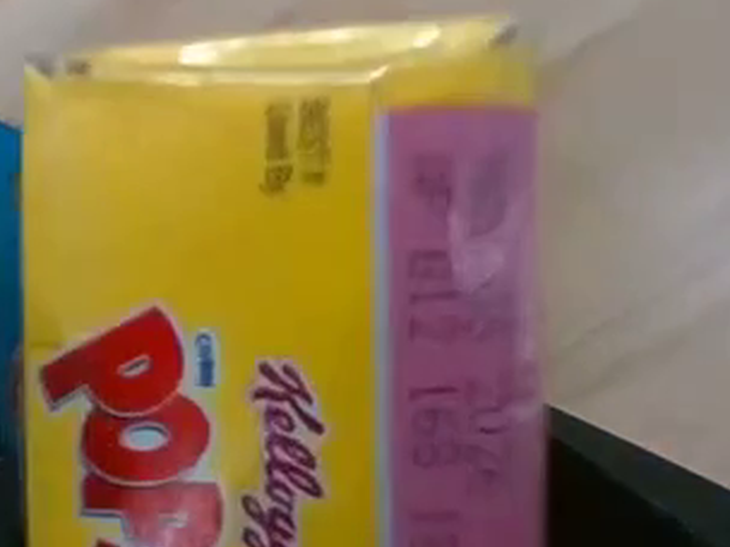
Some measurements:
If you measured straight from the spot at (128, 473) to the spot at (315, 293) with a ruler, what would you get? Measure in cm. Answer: 2.2
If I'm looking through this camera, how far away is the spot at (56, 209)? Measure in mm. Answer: 63
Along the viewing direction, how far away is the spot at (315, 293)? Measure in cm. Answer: 6.3
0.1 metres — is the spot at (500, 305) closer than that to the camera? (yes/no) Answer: Yes.
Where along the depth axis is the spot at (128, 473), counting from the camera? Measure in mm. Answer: 62
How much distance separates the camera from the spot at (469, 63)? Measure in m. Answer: 0.064
